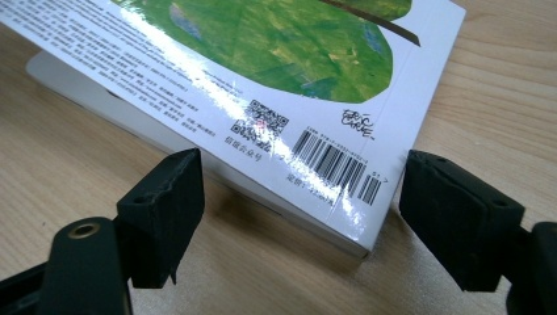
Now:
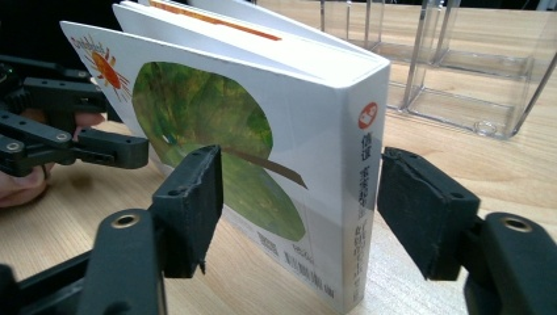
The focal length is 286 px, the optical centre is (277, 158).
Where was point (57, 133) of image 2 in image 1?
out of view
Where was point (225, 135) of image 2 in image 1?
out of view
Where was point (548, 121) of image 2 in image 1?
out of view
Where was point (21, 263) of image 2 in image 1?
out of view
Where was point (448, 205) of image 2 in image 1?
on the gripper
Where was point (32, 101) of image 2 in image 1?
out of view
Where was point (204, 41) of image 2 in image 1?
out of view
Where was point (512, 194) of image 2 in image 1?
out of view
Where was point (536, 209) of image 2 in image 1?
out of view
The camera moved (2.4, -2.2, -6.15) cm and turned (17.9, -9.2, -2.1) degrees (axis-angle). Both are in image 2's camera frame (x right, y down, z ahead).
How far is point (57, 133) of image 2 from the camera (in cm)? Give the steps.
Match in image 1: out of view, so can't triangulate
Estimated depth ≈ 16.9 cm
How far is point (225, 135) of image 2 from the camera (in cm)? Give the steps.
Match in image 1: out of view, so can't triangulate
Estimated depth ≈ 10.9 cm
